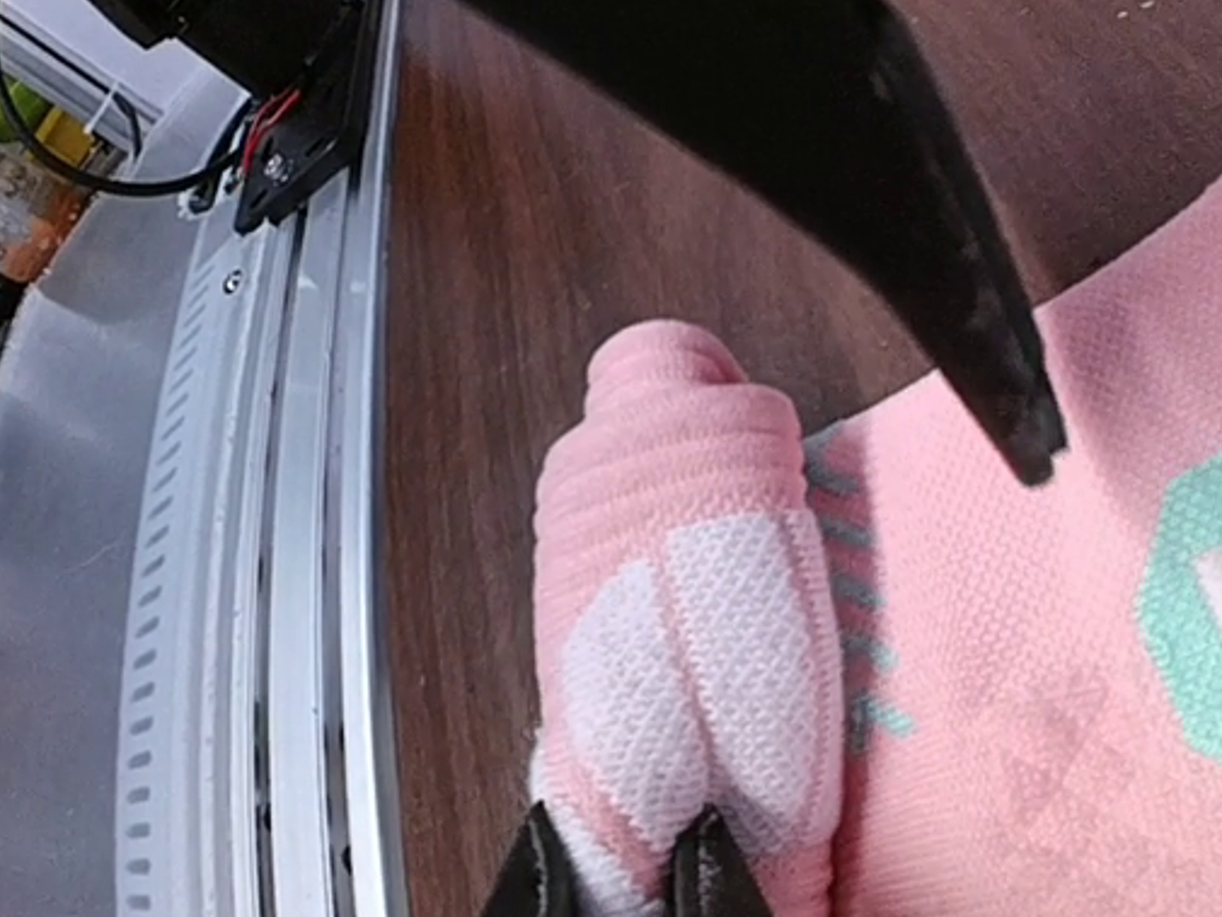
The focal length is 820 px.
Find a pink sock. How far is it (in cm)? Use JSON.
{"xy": [686, 642], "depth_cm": 8.6}
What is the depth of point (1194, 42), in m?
0.11
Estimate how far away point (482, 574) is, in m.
0.16
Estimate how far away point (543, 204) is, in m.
0.20
